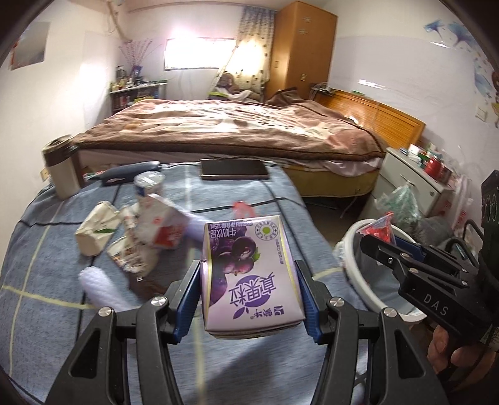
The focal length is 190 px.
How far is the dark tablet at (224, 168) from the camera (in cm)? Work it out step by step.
Real span ≈ 15.6 cm
Opposite edges: (200, 169), (266, 168)
Apparent span = √((266 - 200)² + (169 - 168)²) = 66 px
Depth = focal length · real span / apparent span = 190 · 15.6 / 66 = 44.9 cm
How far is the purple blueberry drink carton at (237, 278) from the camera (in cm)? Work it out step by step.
Real span ≈ 5.0 cm
Opposite edges: (201, 282), (296, 272)
Apparent span = √((296 - 201)² + (282 - 272)²) = 96 px
Depth = focal length · real span / apparent span = 190 · 5.0 / 96 = 9.9 cm
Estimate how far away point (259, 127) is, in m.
1.000
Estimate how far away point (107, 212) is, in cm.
25.7
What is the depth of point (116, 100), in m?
1.757
